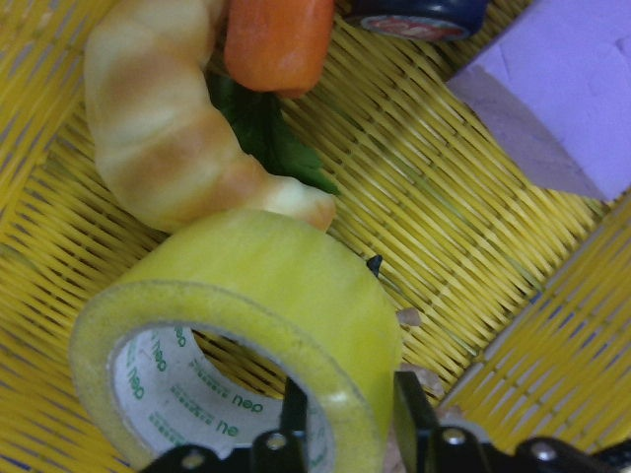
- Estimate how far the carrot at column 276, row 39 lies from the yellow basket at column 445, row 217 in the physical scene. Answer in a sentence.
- As the crow flies, the yellow basket at column 445, row 217 to the carrot at column 276, row 39 is 10.5 cm.
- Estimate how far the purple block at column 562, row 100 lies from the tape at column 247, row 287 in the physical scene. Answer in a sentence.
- As the crow flies, the tape at column 247, row 287 to the purple block at column 562, row 100 is 11.1 cm.
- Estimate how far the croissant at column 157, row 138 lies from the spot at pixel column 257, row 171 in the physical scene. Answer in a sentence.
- As the crow flies, the spot at pixel column 257, row 171 to the croissant at column 157, row 138 is 3.7 cm.
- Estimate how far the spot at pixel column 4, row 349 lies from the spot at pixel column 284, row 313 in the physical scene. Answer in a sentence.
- As the crow flies, the spot at pixel column 284, row 313 to the spot at pixel column 4, row 349 is 15.5 cm.
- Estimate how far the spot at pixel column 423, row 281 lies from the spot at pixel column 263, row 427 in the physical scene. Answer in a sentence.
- As the crow flies, the spot at pixel column 263, row 427 to the spot at pixel column 423, row 281 is 9.6 cm.
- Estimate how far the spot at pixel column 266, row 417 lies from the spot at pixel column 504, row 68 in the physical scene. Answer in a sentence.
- As the crow flies, the spot at pixel column 504, row 68 to the spot at pixel column 266, row 417 is 16.4 cm.
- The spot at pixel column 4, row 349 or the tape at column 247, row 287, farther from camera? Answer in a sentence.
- Comparing the spot at pixel column 4, row 349 with the tape at column 247, row 287, the object at greater depth is the spot at pixel column 4, row 349.
